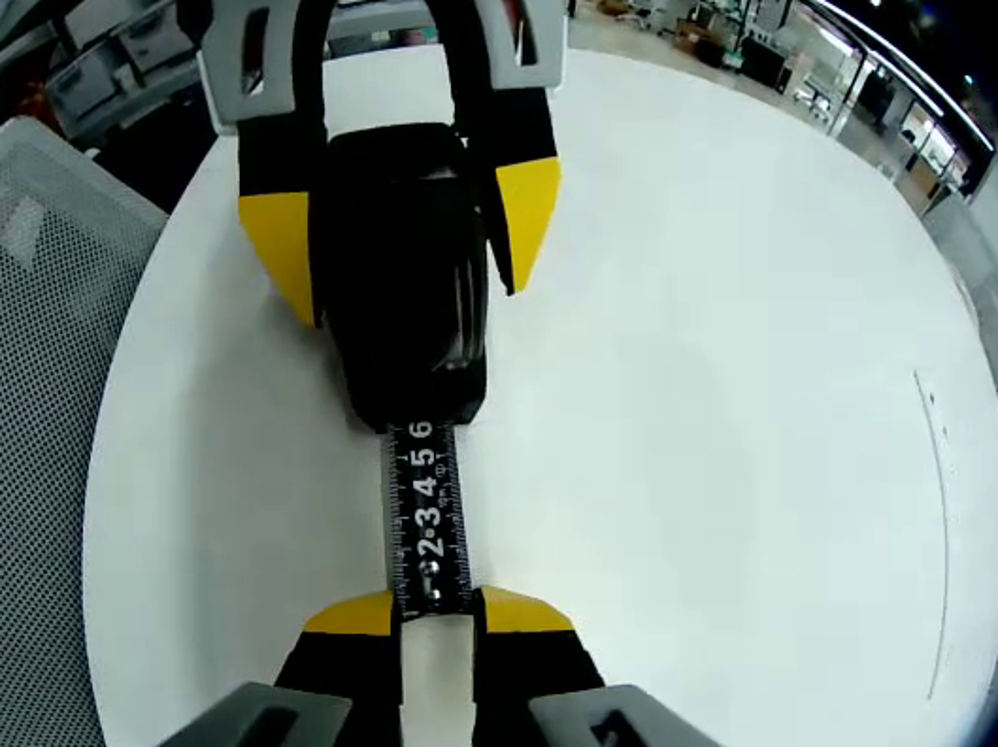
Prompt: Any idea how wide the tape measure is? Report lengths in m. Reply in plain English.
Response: The breadth of the tape measure is about 0.022 m.

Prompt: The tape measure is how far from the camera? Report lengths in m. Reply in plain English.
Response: In camera coordinates, the tape measure has a depth of 0.113 m.

